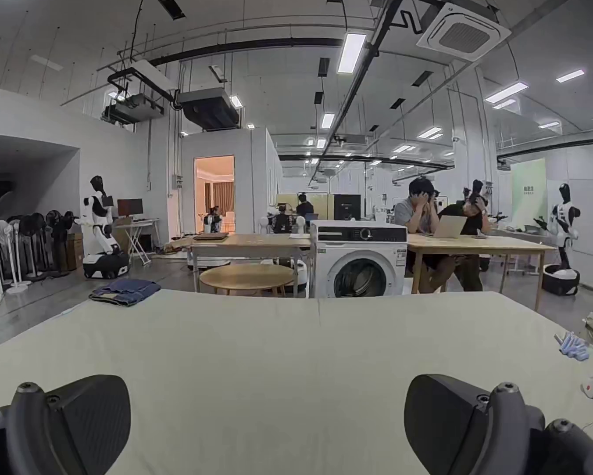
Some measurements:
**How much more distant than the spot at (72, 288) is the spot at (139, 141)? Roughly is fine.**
By about 2.8 metres.

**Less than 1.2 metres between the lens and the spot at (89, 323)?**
yes

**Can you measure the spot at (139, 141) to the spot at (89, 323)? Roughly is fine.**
I'd say 6.3 metres.

